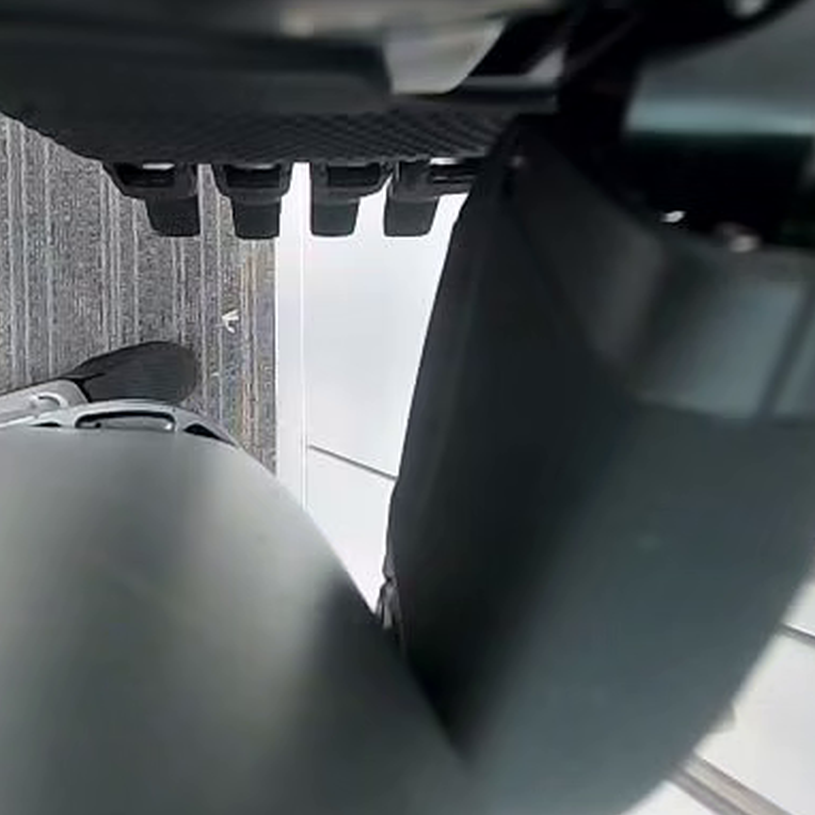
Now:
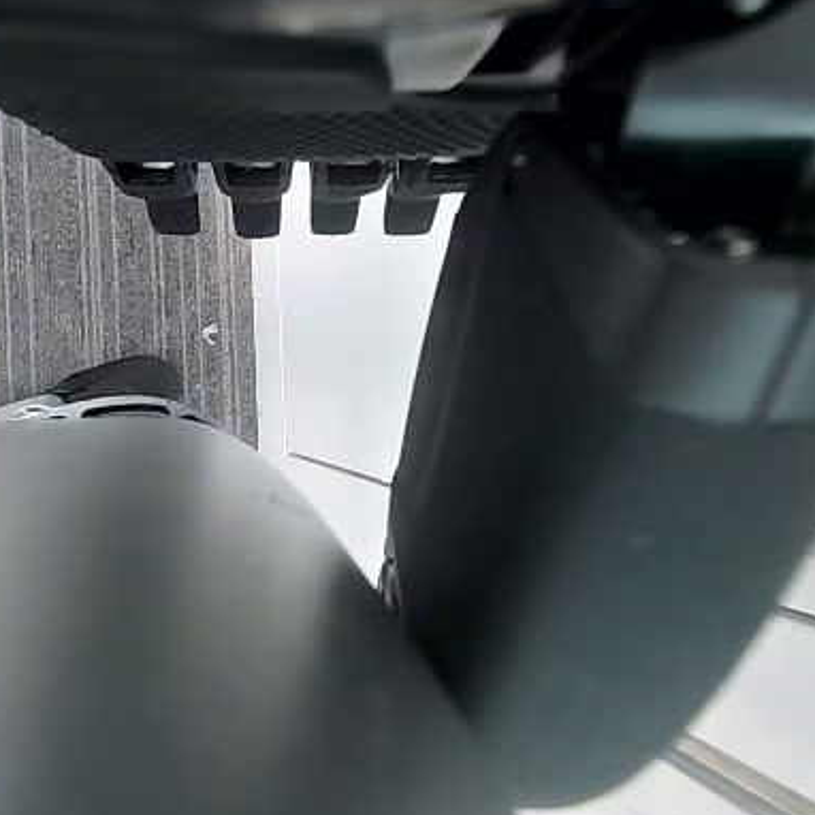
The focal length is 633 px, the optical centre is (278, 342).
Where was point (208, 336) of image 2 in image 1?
[227, 323]
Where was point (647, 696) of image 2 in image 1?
on the gripper
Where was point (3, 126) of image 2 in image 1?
hidden
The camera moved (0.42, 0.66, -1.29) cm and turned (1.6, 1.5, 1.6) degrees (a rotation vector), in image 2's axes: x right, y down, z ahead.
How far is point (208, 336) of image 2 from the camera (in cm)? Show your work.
In image 1: (227, 323)
Lens distortion: small
Corrected for the turn = (227, 323) rotated by (-1.6, -1.5, -1.6) degrees = (210, 342)
Disparity in y = 342 − 336 = 6 px, too small to triangulate
Depth ≈ 64.8 cm
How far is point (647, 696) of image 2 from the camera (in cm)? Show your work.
In image 1: it moves with the camera, so can't triangulate
Depth ≈ 6.0 cm
